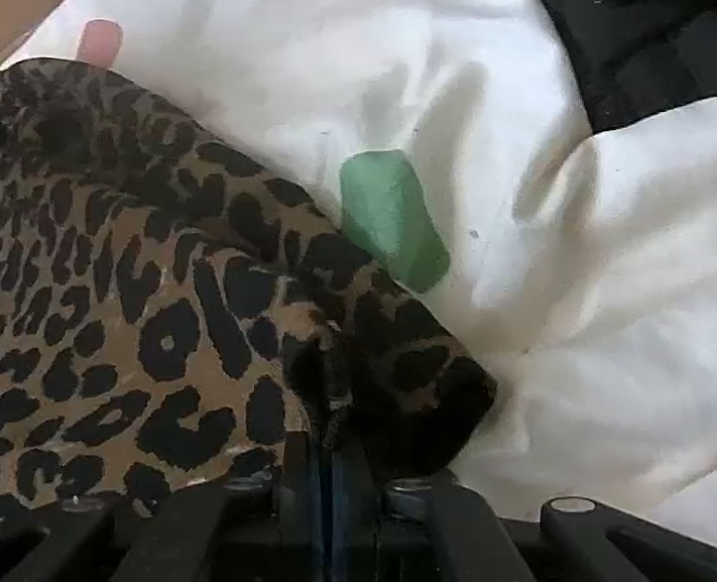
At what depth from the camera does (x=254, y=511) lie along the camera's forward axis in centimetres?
9.7

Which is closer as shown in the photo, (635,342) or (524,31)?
(635,342)

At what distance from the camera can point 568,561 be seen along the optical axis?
79 millimetres

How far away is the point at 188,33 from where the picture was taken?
1.043ft

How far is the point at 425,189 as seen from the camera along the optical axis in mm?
207

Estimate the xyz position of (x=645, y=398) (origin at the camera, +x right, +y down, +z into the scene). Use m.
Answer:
(0.062, 0.024, 0.152)

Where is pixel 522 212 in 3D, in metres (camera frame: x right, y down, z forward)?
(0.041, -0.019, 0.183)

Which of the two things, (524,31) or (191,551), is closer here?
(191,551)

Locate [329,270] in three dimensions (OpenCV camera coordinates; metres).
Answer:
(-0.008, -0.005, 0.193)

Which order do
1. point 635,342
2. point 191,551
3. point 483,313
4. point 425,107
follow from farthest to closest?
point 425,107 → point 483,313 → point 635,342 → point 191,551

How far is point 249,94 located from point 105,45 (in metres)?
0.13

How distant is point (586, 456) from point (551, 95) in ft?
0.31

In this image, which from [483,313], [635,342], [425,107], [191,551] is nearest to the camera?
[191,551]

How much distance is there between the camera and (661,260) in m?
0.17

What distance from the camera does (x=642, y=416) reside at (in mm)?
151

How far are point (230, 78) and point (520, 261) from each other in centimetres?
16.0

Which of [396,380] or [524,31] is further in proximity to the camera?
[524,31]

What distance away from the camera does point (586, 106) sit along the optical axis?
19.1 cm

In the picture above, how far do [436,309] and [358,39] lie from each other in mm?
108

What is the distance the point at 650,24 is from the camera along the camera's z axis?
0.585 ft

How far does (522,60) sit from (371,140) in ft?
0.17

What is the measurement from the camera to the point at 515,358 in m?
0.18

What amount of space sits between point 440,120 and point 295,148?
0.06 meters
